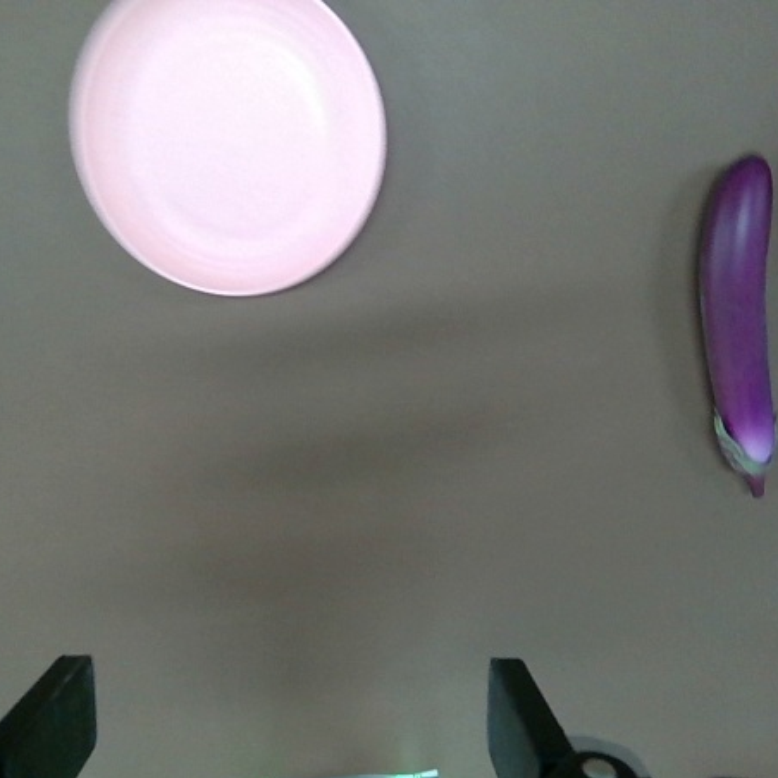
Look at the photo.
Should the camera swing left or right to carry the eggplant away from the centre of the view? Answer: left
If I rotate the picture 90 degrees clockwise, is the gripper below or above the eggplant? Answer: above
